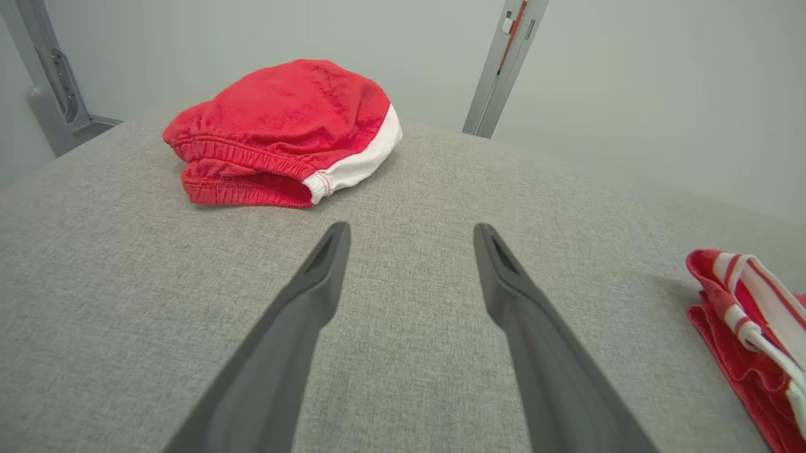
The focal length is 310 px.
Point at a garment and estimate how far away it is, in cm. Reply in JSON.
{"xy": [295, 133], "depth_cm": 23.5}
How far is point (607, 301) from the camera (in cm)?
21.9
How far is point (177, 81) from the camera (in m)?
0.734
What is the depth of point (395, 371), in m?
0.159
